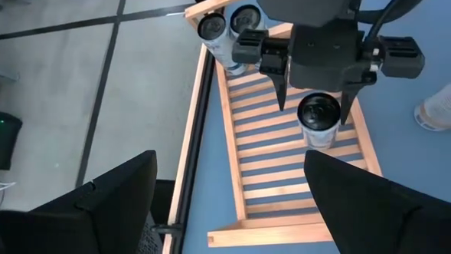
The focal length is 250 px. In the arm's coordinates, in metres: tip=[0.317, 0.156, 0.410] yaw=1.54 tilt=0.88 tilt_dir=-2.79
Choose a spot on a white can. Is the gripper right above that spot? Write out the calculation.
White can: pixel (433, 111)
Going straight down, the gripper lands at: (308, 216)
Offset right in the picture: about 0.197 m
Offset up in the picture: about 0.132 m
Picture right, in the arm's axes = (cos(yaw), sin(yaw)) = (cos(1.54), sin(1.54)) = (0.031, 1.000)
Picture up, in the arm's axes = (-sin(yaw), cos(yaw)) = (-1.000, 0.031)
Move = offset right * picture right + offset up * picture up = 0.197 * (0.031, 1.000) + 0.132 * (-1.000, 0.031) = (-0.126, 0.201) m
Target = tip + move = (0.317, 0.156) + (-0.126, 0.201) = (0.191, 0.357) m
Distance to move = sqrt((-0.126)^2 + 0.201^2) = 0.237 m
Lined up (within 0.02 m)? 0.237 >= 0.02, so no
